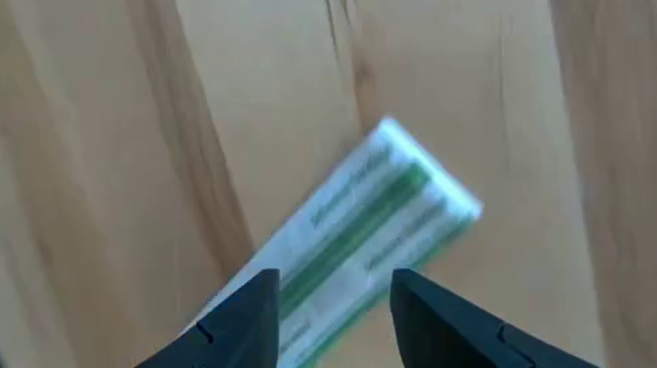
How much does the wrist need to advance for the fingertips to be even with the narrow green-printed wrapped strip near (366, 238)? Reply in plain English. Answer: Along the gripper's pointing direction, the narrow green-printed wrapped strip near (366, 238) lies ahead of the fingertips by 16 mm.
